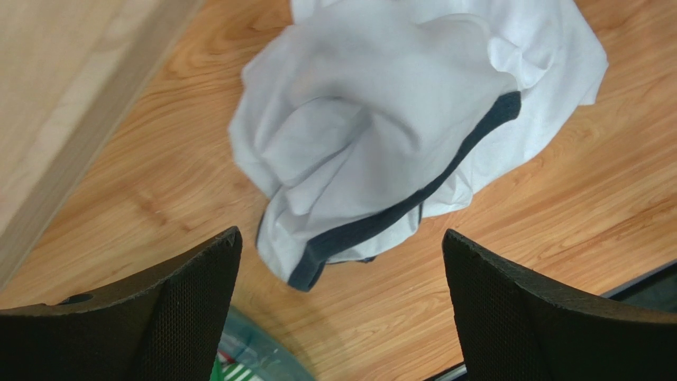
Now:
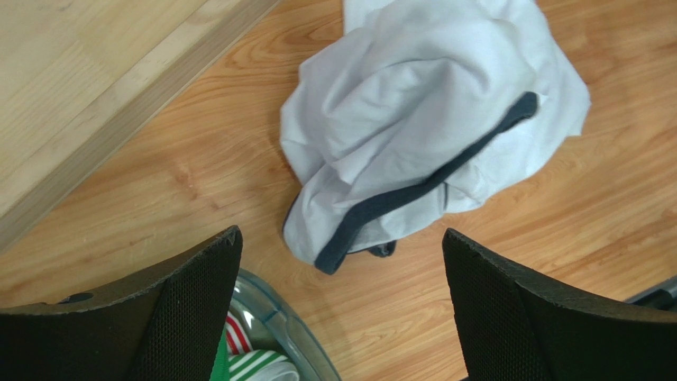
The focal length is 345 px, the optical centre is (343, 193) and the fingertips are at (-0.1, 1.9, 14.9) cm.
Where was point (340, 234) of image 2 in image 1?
[306, 260]
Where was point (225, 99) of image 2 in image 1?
[173, 116]
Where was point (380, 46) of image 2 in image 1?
[298, 76]
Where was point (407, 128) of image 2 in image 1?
[351, 163]
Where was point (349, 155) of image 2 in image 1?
[301, 184]
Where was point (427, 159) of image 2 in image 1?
[373, 203]
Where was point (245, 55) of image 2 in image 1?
[184, 62]
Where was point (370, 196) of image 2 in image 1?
[326, 230]
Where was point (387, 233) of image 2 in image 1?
[357, 252]
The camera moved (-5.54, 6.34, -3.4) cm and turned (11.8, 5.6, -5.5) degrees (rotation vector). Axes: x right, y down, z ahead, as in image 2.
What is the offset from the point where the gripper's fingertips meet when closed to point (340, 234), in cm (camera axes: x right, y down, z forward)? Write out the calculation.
In image 1: (306, 260)
Lens distortion: small
With the camera's turn undone = (306, 260) rotated by (-11.8, -5.6, 5.5) degrees = (257, 334)
Disparity in y = 334 − 234 = 100 px
Pixels from centre = 334 − 193 = 141 px
Depth = (focal length × move down − pixels from centre × move ahead) / disparity = (345 × 6.34 − 141 × (-3.4)) / 100 = (2187.3 − (-479.4)) / 100 = 2666.7 / 100 = 26.7 cm
Right of the camera = (x − centre x) × depth / focal length = (340 − 343) × 26.7 / 345 = -0.2 cm
Down from the camera = (y − centre y) × depth / focal length = (234 − 193) × 26.7 / 345 = 3.2 cm
From the fingertips = (right, down, depth) − fingertips = (-0.2, 3.2, 26.7) − (-0.1, 1.9, 14.9) = (-0.1, 1.3, 11.8) cm
Between the fingers? no
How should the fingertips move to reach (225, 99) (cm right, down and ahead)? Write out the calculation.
In image 1: (173, 116)
Lens distortion: small
With the camera's turn undone = (173, 116) rotated by (-11.8, -5.6, 5.5) degrees = (140, 168)
Disparity in x = 140 − 225 = -85 px
Pixels from centre = 140 − 343 = -203 px
Depth = (focal length × move right − pixels from centre × move ahead) / disparity = (345 × (-5.54) − (-203) × (-3.4)) / (-85) = (-1911.3 − 690.2) / (-85) = -2601.5 / (-85) = 30.6 cm
Right of the camera = (x − centre x) × depth / focal length = (225 − 343) × 30.6 / 345 = -10.5 cm
Down from the camera = (y − centre y) × depth / focal length = (99 − 193) × 30.6 / 345 = -8.3 cm
From the fingertips = (right, down, depth) − fingertips = (-10.5, -8.3, 30.6) − (-0.1, 1.9, 14.9) = (-10.4, -10.2, 15.7) cm
Between the fingers? no
